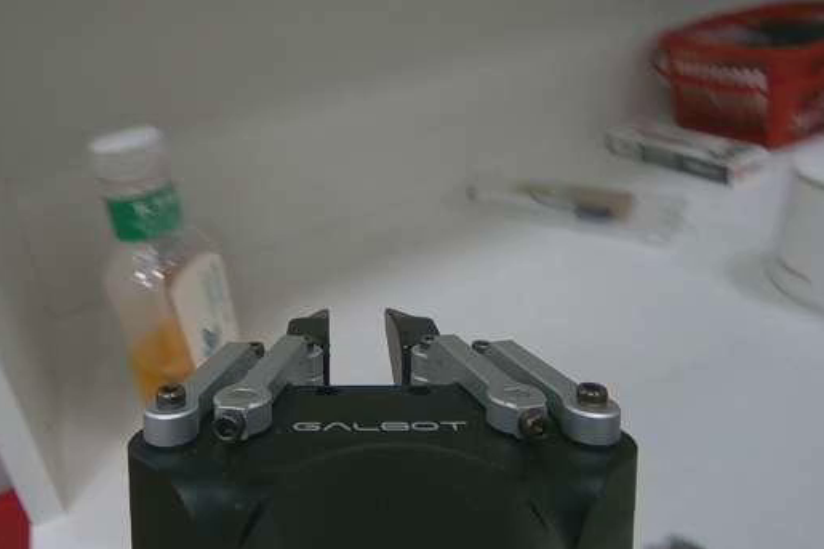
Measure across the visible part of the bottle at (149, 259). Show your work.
Real span ≈ 6.2 cm
Opposite edges: (105, 274), (207, 241)
Span in pixels = √((207 - 105)² + (274 - 241)²) = 107 px
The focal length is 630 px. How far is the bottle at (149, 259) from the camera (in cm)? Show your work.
Depth = focal length × real span / span in pixels = 630 × 6.2 / 107 = 36.5 cm
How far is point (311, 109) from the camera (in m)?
0.609
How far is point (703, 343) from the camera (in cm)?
42.8
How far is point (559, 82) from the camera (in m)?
0.720
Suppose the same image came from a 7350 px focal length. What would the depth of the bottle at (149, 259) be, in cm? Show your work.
Depth = focal length × real span / span in pixels = 7350 × 6.2 / 107 = 425.9 cm
